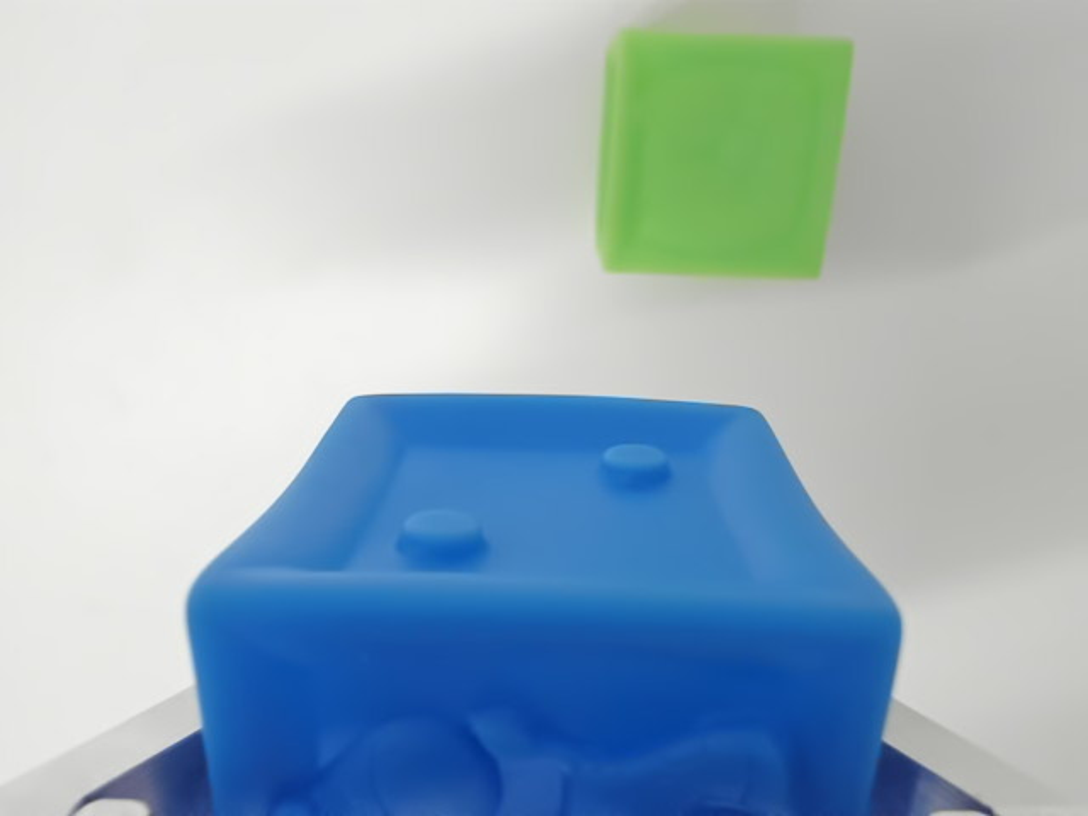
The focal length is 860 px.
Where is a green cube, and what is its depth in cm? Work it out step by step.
Position in the image: (723, 123)
Opposite edges: (718, 272), (728, 36)
Size in pixels = sqrt((728 - 718)^2 + (272 - 36)^2) = 236 px
Actual size ≈ 5.3 cm
Distance = focal length * actual size / size in pixels = 860 * 5.3 / 236 = 19.3 cm
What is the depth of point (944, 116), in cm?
24.7
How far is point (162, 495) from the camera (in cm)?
28.4
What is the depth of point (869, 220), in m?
0.256
